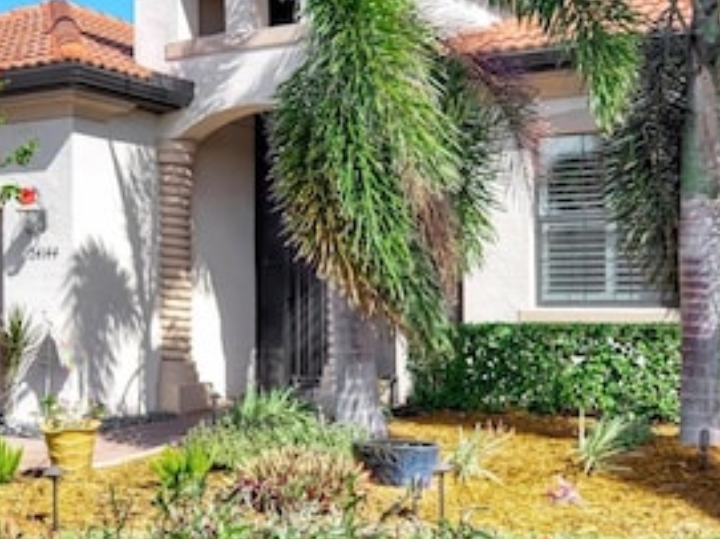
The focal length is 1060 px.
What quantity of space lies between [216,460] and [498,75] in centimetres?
513

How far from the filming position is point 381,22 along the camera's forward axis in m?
9.20

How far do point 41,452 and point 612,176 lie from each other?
6698mm

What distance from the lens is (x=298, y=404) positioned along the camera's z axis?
35.1 ft

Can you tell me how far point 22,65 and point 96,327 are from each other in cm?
326

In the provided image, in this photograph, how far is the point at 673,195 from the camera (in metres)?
10.5

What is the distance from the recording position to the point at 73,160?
12555mm

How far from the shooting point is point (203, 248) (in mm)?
14586

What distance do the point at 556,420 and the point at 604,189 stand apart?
8.53 ft

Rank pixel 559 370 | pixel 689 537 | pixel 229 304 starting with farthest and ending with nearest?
pixel 229 304, pixel 559 370, pixel 689 537

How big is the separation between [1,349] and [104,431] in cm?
167

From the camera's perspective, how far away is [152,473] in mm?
8816

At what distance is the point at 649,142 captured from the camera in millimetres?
10563

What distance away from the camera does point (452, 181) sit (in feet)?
31.2

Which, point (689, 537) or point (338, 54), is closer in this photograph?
point (689, 537)

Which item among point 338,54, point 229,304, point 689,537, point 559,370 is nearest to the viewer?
point 689,537

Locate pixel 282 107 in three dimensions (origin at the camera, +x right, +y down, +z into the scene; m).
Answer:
(-0.73, -1.51, 9.93)

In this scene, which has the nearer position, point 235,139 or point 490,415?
point 490,415

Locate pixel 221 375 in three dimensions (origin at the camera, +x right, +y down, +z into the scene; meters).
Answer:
(-1.97, 1.52, 14.88)

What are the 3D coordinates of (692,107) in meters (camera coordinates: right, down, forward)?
(2.98, -1.45, 9.69)

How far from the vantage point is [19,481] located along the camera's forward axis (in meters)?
9.03

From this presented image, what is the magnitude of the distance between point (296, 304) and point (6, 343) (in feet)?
14.7

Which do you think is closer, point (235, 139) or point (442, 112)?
point (442, 112)
